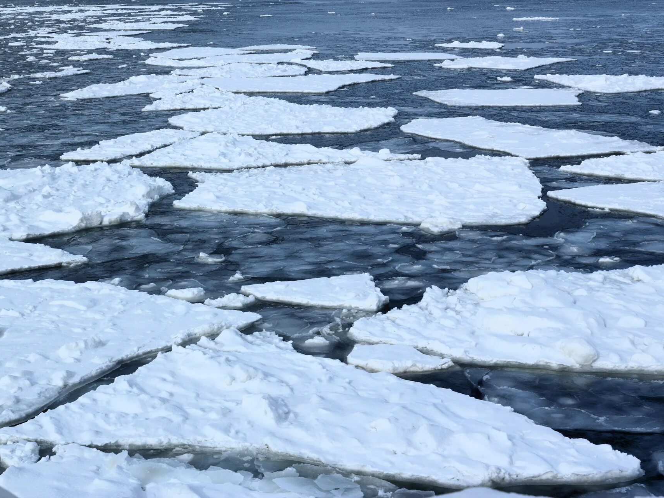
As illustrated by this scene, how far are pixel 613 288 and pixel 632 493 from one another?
1.81 metres

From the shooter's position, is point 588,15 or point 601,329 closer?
point 601,329

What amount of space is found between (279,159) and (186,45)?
1264 cm

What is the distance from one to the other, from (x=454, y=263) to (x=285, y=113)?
5.13m

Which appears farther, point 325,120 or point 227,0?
point 227,0

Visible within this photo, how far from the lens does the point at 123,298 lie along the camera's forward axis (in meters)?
4.43

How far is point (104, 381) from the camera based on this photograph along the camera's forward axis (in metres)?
3.60

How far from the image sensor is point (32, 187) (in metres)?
6.35

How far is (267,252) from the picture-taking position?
5310 mm

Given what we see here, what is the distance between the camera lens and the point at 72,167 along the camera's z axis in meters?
6.86

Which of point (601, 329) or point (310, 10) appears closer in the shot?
point (601, 329)

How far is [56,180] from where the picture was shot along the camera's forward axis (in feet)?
21.4

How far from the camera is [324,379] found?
3.51 meters

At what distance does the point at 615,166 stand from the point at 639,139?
1349mm

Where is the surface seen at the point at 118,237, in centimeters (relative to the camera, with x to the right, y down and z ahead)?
(-155, -9, 565)

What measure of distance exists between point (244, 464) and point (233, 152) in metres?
5.12

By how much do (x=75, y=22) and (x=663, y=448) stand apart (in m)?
28.0

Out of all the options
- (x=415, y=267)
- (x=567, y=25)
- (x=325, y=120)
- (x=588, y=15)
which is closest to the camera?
(x=415, y=267)

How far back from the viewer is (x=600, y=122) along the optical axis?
9.11m

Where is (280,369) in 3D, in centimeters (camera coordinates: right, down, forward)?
(-24, 56, 360)

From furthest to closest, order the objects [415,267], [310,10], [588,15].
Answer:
[310,10] > [588,15] > [415,267]

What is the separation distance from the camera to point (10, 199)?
6154 mm

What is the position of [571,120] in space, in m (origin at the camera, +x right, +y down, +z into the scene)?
(2.88, -1.55, 9.32)
